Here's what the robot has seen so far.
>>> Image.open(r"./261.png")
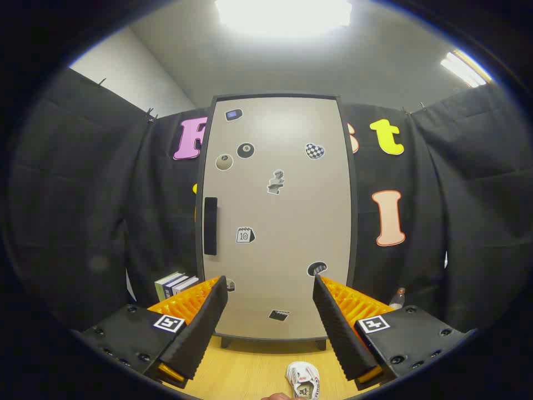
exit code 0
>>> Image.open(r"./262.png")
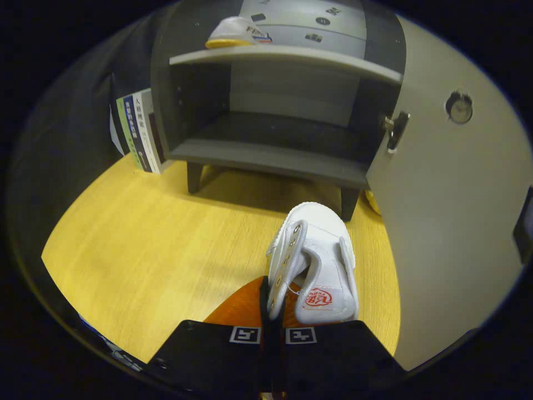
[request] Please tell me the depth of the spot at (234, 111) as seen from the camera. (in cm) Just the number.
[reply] 48.1
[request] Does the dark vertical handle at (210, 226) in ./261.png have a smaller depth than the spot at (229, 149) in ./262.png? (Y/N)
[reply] N.
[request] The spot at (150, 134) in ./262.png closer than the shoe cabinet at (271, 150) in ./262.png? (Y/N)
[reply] N.
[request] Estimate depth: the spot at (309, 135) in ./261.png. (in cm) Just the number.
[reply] 41.5
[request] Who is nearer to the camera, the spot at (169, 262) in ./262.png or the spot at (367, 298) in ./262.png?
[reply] spot at (367, 298) in ./262.png
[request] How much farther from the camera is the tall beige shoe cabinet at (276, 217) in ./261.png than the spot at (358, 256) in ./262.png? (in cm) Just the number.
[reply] 12.6
